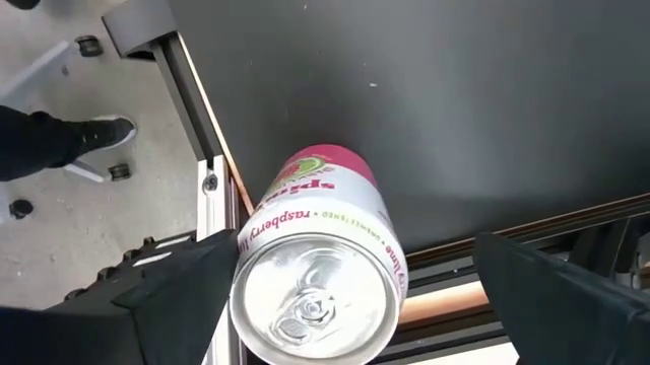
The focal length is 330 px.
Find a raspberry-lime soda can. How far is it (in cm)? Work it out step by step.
Position in the image: (321, 284)
Opposite edges: (241, 254), (403, 254)
Size in the image = 403 − 241 = 162 px
True size ≈ 5.4 cm
Distance = focal length × true size / size in the image = 330 × 5.4 / 162 = 11.0 cm
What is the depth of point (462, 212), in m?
0.227
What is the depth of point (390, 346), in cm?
24.6
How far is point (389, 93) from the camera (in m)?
0.210
